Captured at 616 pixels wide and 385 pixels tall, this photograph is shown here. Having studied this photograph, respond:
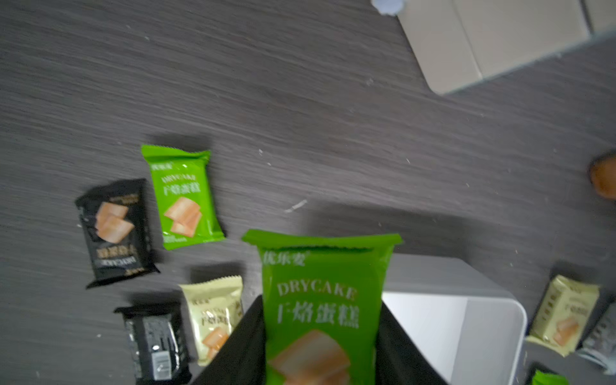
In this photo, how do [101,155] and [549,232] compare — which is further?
[549,232]

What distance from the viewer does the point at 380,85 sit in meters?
0.189

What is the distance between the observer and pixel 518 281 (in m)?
0.228

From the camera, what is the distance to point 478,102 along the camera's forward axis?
0.649ft

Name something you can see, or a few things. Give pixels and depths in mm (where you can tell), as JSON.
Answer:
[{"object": "cabinet", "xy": [492, 43], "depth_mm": 121}, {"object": "green cookie packet", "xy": [322, 300], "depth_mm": 70}, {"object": "plush toy", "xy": [605, 176]}]

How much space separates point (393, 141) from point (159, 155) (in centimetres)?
19.9

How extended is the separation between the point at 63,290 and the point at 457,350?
1.292ft

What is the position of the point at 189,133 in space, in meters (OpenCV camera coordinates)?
(-0.103, -0.043, 0.183)

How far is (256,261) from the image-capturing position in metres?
0.205

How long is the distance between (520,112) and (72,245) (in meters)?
0.425

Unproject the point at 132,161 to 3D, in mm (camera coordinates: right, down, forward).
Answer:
(-152, -21, 184)

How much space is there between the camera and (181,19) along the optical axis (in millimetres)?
171

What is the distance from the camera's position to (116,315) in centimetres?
20.3

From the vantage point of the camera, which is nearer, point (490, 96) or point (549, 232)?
point (490, 96)

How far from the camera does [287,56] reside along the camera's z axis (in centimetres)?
18.0

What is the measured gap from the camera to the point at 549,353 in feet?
0.804

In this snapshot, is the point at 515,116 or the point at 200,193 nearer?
the point at 200,193

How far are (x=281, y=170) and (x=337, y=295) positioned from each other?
13.7cm
